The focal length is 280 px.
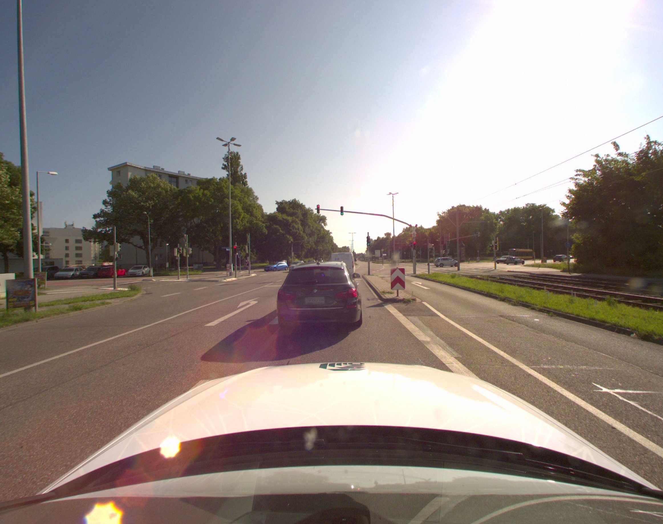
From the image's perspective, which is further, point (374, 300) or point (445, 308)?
point (374, 300)

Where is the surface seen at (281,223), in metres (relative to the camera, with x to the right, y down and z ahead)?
(-10.42, -8.02, 58.04)

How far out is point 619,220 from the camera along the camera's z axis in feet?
73.9

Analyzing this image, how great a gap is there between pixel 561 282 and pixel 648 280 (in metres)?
4.62

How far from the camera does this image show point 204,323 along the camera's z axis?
7116 millimetres

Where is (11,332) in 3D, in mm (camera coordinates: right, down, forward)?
(-7943, 1726, 7083)

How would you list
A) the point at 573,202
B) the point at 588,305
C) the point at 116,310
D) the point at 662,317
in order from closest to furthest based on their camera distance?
the point at 662,317, the point at 588,305, the point at 116,310, the point at 573,202

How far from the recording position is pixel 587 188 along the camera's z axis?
25105mm

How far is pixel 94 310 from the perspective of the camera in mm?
10403

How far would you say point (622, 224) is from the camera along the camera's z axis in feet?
72.9

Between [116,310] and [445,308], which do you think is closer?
[445,308]

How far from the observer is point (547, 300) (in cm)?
877

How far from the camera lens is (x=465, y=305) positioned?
28.2 feet

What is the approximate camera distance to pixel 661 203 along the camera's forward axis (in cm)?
1870

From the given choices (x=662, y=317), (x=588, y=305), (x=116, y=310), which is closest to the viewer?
(x=662, y=317)

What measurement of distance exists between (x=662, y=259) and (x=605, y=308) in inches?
839

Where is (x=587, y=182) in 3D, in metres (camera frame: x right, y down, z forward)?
(22.96, -7.02, 24.14)

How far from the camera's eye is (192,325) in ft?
22.6

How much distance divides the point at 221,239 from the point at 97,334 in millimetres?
52464

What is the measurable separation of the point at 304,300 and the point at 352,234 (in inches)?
2885

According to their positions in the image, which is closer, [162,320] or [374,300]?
[162,320]

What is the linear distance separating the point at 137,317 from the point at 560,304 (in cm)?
1246

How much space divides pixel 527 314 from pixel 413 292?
15.1 feet
